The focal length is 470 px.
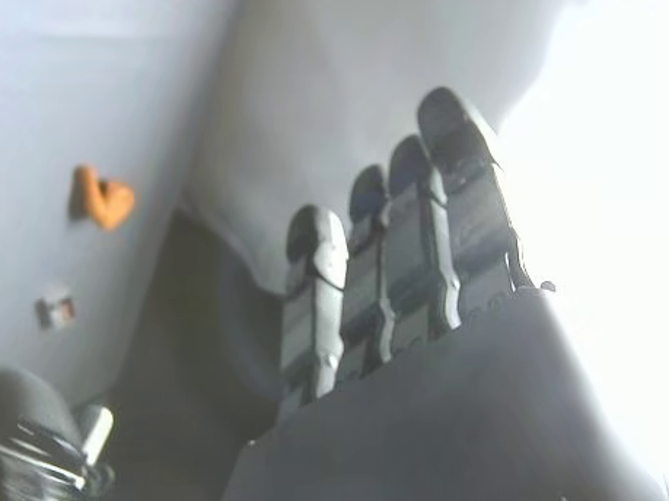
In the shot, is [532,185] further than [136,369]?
No

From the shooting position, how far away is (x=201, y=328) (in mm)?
701

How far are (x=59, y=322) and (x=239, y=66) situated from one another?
1.136ft

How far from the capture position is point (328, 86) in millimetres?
492

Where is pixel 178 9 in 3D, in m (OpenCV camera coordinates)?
(-0.126, -0.195, 0.404)

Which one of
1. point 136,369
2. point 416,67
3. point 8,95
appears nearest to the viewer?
point 8,95

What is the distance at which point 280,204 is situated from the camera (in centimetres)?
56.9

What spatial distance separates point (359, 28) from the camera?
461mm

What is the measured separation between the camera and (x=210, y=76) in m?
0.490

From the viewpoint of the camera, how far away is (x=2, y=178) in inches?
14.63

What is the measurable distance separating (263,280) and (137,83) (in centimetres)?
28.6

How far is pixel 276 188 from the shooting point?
1.843 feet

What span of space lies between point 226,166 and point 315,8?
20.2cm

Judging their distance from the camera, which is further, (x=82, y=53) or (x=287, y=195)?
(x=287, y=195)

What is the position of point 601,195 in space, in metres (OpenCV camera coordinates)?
(0.262, -0.053, 0.462)

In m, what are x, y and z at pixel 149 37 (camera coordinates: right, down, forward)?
(-0.148, -0.171, 0.398)

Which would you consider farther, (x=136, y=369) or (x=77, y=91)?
(x=136, y=369)

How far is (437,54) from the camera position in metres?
0.451

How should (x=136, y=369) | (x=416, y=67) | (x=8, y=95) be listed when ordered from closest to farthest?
1. (x=8, y=95)
2. (x=416, y=67)
3. (x=136, y=369)

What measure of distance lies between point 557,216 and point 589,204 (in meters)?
0.031

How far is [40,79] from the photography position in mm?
346

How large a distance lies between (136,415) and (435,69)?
2.428 feet

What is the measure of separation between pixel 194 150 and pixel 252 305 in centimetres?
22.0
